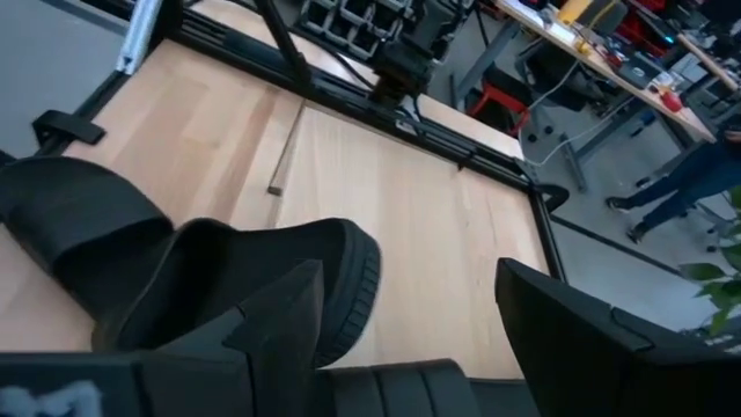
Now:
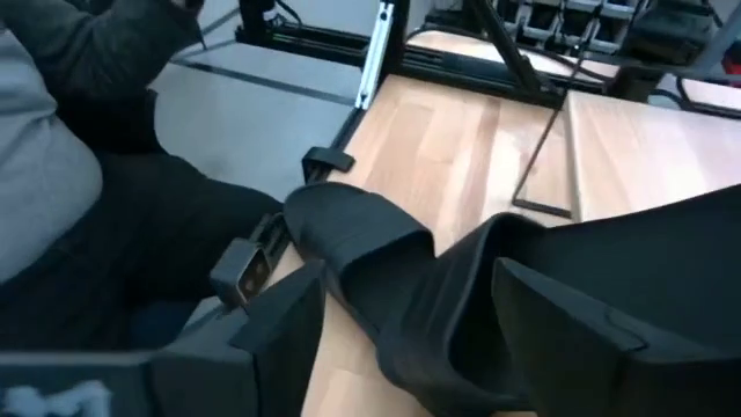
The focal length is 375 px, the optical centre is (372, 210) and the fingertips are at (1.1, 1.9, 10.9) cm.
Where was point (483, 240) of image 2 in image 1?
[172, 243]
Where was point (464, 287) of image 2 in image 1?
[148, 284]
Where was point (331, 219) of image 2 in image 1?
[55, 201]
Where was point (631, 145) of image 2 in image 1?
[337, 164]
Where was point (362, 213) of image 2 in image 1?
[95, 197]
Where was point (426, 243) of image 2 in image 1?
[164, 229]
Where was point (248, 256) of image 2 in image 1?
out of view
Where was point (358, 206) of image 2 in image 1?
[93, 188]
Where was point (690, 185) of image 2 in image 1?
[366, 203]
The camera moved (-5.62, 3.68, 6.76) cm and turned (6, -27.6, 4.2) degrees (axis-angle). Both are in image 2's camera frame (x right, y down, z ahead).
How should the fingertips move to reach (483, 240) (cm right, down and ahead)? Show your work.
Match in image 1: (172, 243)
Lens distortion: small
With the camera's turn undone = (172, 243) rotated by (-6, 27.6, -4.2) degrees = (371, 284)
Shift in x = 371 − 483 = -112 px
Pixels from centre = 371 − 372 = -1 px
Depth = (focal length × move right − pixels from centre × move ahead) / shift = (375 × (-5.62) − (-1) × 6.76) / (-112) = (-2107.5 − (-6.76)) / (-112) = -2100.74 / (-112) = 18.8 cm
Right of the camera = (x − centre x) × depth / focal length = (483 − 372) × 18.8 / 375 = 5.6 cm
Down from the camera = (y − centre y) × depth / focal length = (240 − 210) × 18.8 / 375 = 1.5 cm
Offset = (right, down, depth) − fingertips = (5.6, 1.5, 18.8) − (1.1, 1.9, 10.9) = (4.5, -0.4, 7.9) cm
Between the fingers? no
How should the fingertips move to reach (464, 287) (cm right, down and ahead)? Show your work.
Match in image 1: (148, 284)
Lens distortion: small
With the camera's turn undone = (148, 284) rotated by (-6, 27.6, -4.2) degrees = (354, 321)
Shift in x = 354 − 464 = -110 px
Pixels from centre = 354 − 372 = -18 px
Depth = (focal length × move right − pixels from centre × move ahead) / shift = (375 × (-5.62) − (-18) × 6.76) / (-110) = (-2107.5 − (-121.68)) / (-110) = -1985.82 / (-110) = 18.1 cm
Right of the camera = (x − centre x) × depth / focal length = (464 − 372) × 18.1 / 375 = 4.4 cm
Down from the camera = (y − centre y) × depth / focal length = (287 − 210) × 18.1 / 375 = 3.7 cm
Offset = (right, down, depth) − fingertips = (4.4, 3.7, 18.1) − (1.1, 1.9, 10.9) = (3.3, 1.8, 7.2) cm
Between the fingers? no
